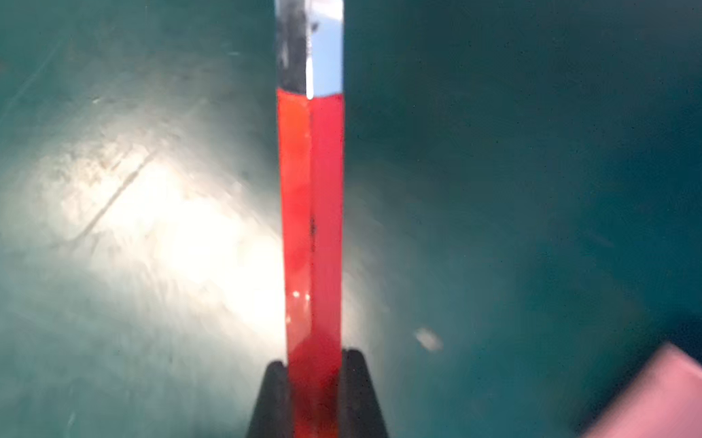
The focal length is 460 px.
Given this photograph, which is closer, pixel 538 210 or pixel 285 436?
pixel 285 436

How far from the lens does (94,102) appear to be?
113 mm

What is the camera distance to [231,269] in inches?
5.42

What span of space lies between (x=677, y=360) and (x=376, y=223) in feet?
0.336

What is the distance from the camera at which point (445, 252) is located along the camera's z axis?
143mm

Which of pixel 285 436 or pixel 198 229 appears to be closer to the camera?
pixel 285 436

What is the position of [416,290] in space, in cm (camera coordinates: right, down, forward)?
(1.9, 1.9, 14.7)

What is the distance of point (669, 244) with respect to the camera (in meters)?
0.149

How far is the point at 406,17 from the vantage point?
0.114 meters

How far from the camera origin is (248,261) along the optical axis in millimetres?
137

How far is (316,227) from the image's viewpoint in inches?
2.62

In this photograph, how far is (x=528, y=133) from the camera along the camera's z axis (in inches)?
5.14

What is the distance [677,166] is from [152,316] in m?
0.159

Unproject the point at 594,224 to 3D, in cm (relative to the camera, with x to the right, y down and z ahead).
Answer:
(7.0, 0.0, 14.4)

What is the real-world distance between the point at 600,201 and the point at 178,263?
0.124m

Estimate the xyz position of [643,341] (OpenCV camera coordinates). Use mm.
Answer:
(90, 33, 162)

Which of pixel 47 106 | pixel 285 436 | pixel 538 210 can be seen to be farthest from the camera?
pixel 538 210

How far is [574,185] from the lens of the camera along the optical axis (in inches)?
5.45

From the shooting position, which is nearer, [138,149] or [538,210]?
[138,149]

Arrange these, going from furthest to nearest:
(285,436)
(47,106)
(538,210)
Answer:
(538,210), (47,106), (285,436)

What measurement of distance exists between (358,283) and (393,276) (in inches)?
0.42

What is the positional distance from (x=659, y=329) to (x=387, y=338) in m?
0.084

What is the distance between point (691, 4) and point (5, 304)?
0.209 meters
